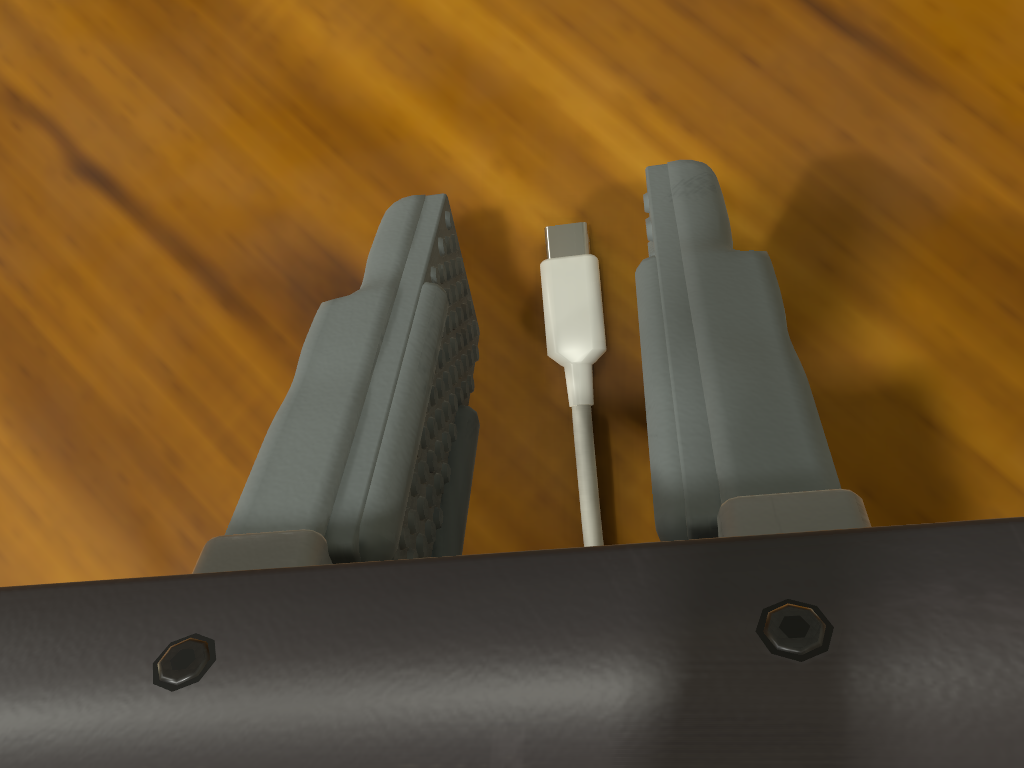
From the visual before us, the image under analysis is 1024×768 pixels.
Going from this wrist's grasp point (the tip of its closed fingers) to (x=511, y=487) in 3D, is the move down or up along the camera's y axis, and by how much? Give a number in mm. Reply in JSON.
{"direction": "down", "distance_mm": 41}

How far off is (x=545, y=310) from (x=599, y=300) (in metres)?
0.010

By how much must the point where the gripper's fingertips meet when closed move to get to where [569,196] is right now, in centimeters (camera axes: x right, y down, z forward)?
(0.4, -1.5, 2.7)

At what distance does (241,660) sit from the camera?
66mm

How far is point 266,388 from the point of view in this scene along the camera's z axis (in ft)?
0.605

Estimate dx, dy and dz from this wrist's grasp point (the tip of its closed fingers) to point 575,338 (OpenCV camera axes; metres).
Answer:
(0.004, 0.013, 0.017)

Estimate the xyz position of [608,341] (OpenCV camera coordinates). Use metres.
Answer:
(0.018, -0.008, 0.174)

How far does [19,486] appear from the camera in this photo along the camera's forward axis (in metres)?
0.191

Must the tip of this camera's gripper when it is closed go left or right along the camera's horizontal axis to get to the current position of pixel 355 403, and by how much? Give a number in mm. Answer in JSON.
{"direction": "left", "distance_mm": 25}

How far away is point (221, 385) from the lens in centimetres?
18.6

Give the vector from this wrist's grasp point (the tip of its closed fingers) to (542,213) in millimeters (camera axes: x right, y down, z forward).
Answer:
(-1, -12, 27)

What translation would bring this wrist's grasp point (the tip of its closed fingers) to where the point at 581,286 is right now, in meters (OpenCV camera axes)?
(0.005, 0.003, 0.018)

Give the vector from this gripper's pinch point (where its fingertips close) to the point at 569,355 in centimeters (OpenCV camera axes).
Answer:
(0.3, 1.6, 1.7)

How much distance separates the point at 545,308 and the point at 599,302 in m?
0.010

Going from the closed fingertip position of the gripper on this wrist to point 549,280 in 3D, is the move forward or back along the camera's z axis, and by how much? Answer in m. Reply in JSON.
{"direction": "forward", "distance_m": 0.019}

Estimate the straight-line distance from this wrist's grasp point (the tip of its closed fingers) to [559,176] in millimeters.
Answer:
34

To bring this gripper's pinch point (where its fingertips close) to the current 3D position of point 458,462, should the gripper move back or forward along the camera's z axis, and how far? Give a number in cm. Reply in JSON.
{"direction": "back", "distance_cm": 2.3}

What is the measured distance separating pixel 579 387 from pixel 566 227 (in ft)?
0.101

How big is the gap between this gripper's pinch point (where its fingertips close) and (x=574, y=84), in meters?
0.048

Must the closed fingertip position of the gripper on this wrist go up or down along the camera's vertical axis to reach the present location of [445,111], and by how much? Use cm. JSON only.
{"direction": "up", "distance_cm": 3.4}
